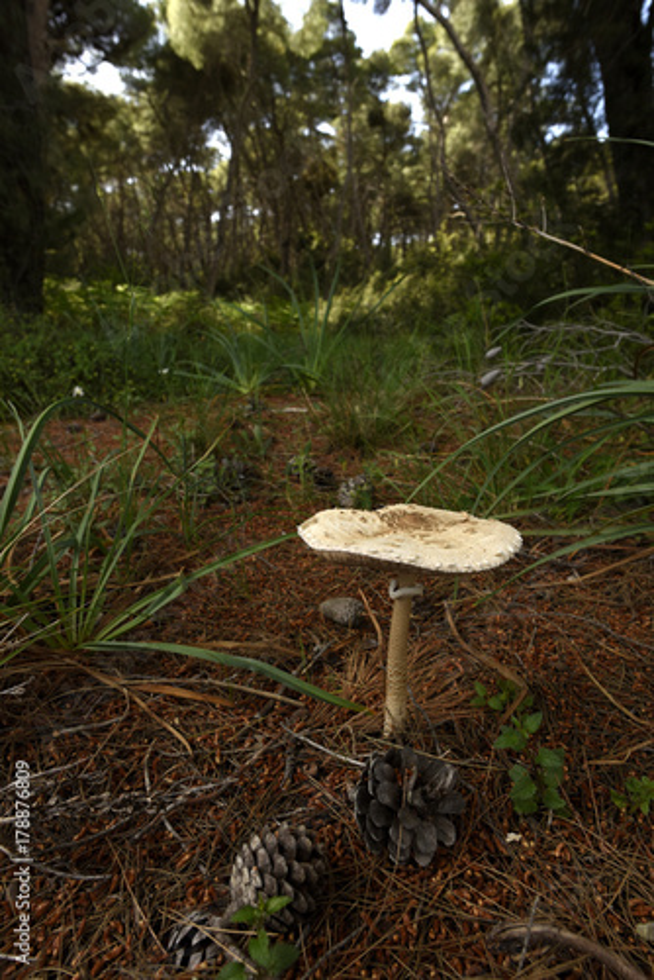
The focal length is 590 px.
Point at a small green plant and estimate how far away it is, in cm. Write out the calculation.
Position in the image: (517, 741)
Edge pixels: (498, 685), (553, 812)
Apparent size = sqrt((553 - 498)**2 + (812 - 685)**2) = 138 px
Real size ~ 8.2 cm
Depth = focal length * real size / apparent size = 590 * 8.2 / 138 = 35.1 cm
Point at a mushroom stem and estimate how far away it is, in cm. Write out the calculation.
Position in the image: (398, 653)
Edge pixels: (392, 734), (404, 575)
Apparent size = sqrt((404 - 392)**2 + (734 - 575)**2) = 159 px
Real size ~ 10.3 cm
Depth = focal length * real size / apparent size = 590 * 10.3 / 159 = 38.2 cm
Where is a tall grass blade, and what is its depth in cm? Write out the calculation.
Position in the image: (233, 665)
Edge pixels: (89, 643), (367, 708)
Apparent size = sqrt((367 - 89)**2 + (708 - 643)**2) = 285 px
Real size ~ 18.1 cm
Depth = focal length * real size / apparent size = 590 * 18.1 / 285 = 37.5 cm
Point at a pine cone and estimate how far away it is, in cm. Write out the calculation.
Position in the image: (408, 804)
Edge pixels: (400, 749), (421, 867)
Apparent size = sqrt((421 - 400)**2 + (867 - 749)**2) = 120 px
Real size ~ 6.9 cm
Depth = focal length * real size / apparent size = 590 * 6.9 / 120 = 33.9 cm
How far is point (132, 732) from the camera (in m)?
0.408
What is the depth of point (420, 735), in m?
0.398
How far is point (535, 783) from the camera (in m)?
0.353
